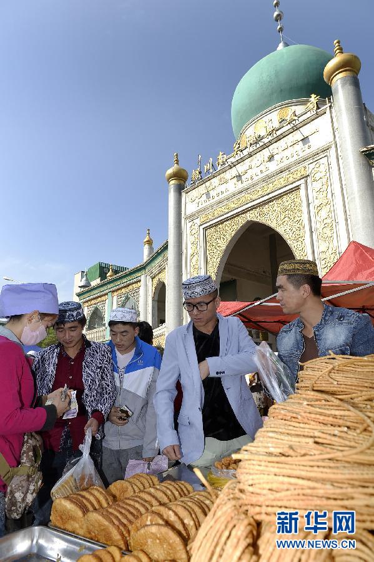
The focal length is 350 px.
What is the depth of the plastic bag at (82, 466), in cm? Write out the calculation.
Endpoints: (89, 429), (102, 487)
Real span ≈ 24.9 cm
Apparent span = sqrt((102 - 89)^2 + (487 - 429)^2) = 59 px
Depth = focal length * real span / apparent span = 350 * 24.9 / 59 = 147.7 cm
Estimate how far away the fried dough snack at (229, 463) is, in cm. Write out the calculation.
Endpoints: (215, 463), (238, 464)
Real span ≈ 9.8 cm
Apparent span = sqrt((238 - 215)^2 + (464 - 463)^2) = 23 px
Depth = focal length * real span / apparent span = 350 * 9.8 / 23 = 149.1 cm
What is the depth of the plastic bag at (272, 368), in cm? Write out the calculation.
Endpoints: (257, 346), (288, 397)
Real span ≈ 23.2 cm
Apparent span = sqrt((288 - 257)^2 + (397 - 346)^2) = 60 px
Depth = focal length * real span / apparent span = 350 * 23.2 / 60 = 135.3 cm
